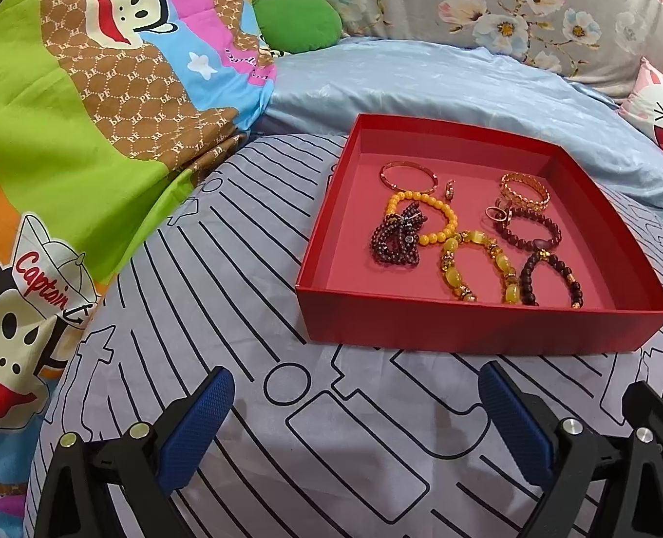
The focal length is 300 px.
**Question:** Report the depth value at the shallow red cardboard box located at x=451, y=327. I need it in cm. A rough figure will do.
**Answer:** approximately 13cm

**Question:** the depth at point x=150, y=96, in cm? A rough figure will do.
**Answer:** approximately 30cm

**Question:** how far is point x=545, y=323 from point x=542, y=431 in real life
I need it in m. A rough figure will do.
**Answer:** approximately 0.08m

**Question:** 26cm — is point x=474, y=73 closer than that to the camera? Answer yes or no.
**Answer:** no

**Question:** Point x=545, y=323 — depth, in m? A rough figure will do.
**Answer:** approximately 0.12m

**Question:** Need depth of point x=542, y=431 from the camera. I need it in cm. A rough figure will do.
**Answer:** approximately 6cm

